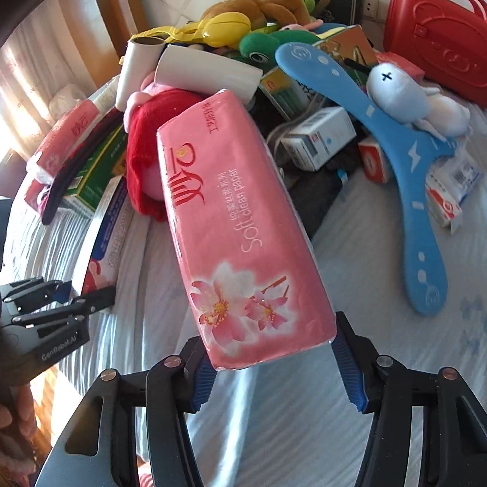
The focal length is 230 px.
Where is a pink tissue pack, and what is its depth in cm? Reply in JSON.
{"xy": [238, 232], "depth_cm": 7.9}
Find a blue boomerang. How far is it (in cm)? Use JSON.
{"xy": [396, 150], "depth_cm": 17.0}
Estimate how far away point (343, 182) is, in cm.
18.5
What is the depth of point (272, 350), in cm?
7.3
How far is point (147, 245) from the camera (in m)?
0.189
